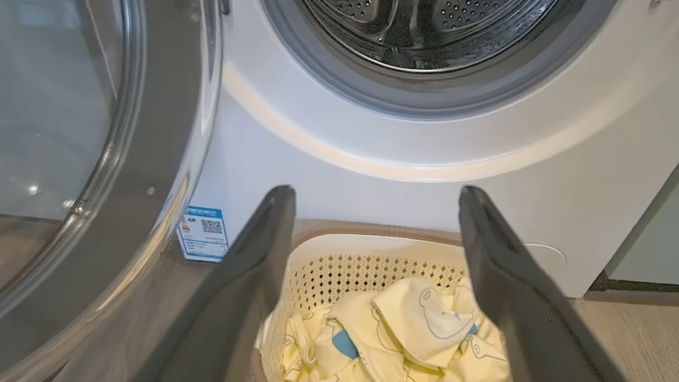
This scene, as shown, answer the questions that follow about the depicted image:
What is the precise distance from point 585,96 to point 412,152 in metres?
0.187

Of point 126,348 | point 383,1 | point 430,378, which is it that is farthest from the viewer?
point 126,348

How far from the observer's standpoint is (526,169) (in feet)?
1.456

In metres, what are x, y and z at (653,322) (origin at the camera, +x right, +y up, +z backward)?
(0.470, -0.200, -0.606)

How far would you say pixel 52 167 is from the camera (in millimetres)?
538

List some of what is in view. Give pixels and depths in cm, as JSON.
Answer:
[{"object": "cream basket", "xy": [346, 268], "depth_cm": 55.2}, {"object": "washing machine", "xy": [603, 97], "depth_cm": 38.4}]

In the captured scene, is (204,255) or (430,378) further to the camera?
(204,255)

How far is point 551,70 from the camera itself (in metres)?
0.379

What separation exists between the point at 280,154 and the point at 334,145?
6.0cm

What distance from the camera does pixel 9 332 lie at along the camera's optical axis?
0.233 metres

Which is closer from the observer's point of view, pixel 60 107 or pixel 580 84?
pixel 580 84

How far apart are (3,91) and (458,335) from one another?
21.46 inches

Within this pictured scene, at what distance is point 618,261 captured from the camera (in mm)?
538

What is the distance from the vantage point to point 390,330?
18.57 inches

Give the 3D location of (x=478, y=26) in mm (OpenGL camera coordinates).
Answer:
(133, 157, -377)

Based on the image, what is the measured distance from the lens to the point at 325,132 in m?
0.463

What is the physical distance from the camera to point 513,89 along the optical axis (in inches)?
15.64

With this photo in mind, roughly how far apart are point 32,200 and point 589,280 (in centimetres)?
76.2
